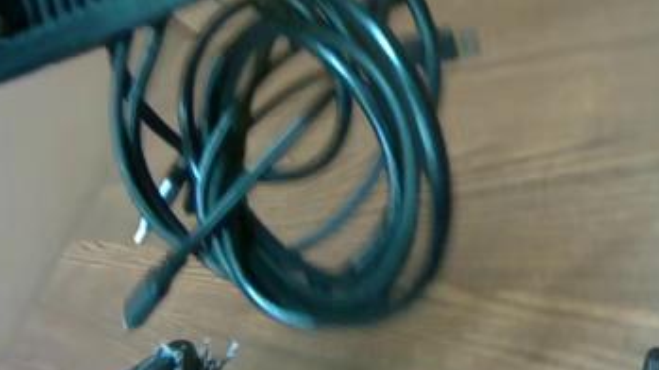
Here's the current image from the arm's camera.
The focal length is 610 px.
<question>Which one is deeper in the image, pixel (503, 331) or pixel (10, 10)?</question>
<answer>Pixel (503, 331)</answer>
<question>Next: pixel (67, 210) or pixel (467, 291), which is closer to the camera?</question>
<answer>Pixel (467, 291)</answer>
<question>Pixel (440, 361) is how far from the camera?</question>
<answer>42.8 cm</answer>
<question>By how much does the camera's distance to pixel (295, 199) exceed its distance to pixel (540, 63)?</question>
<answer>15.2 cm</answer>
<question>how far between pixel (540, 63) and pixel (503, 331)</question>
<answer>22.8 cm</answer>
